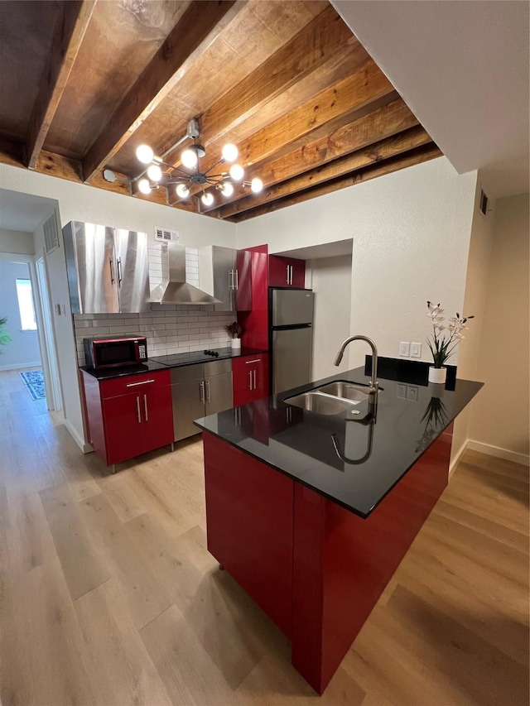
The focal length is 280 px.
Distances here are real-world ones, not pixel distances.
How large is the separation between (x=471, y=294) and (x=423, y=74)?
159cm

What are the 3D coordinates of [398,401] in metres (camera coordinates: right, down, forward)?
(0.80, 0.29, 1.68)

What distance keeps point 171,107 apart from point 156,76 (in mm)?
420

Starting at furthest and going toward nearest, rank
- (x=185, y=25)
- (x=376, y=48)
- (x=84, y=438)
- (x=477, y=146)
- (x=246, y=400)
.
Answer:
(x=246, y=400) > (x=84, y=438) > (x=477, y=146) > (x=185, y=25) > (x=376, y=48)

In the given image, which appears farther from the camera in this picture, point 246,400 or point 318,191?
point 246,400

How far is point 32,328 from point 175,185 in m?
6.14

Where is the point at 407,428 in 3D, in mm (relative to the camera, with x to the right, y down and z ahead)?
(667, 352, 1316)

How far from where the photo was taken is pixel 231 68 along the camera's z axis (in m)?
1.58

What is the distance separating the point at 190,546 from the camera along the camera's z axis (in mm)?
1783

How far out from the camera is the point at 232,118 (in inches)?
70.7

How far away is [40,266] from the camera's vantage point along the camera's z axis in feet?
11.8

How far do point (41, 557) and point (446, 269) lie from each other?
130 inches

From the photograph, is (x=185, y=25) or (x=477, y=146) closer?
(x=185, y=25)

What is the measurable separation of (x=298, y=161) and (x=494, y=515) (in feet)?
10.4

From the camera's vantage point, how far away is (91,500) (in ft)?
7.27

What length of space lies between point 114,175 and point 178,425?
8.25 ft

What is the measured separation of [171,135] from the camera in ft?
7.29

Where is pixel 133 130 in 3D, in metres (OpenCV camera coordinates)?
(-0.84, -1.42, 1.80)

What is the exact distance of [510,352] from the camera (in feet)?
8.59

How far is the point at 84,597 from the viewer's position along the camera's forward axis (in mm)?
1477

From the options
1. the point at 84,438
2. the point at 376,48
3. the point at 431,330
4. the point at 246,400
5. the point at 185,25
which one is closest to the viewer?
the point at 376,48

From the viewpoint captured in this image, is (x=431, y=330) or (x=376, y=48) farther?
(x=431, y=330)

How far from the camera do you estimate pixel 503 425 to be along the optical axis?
8.97 ft
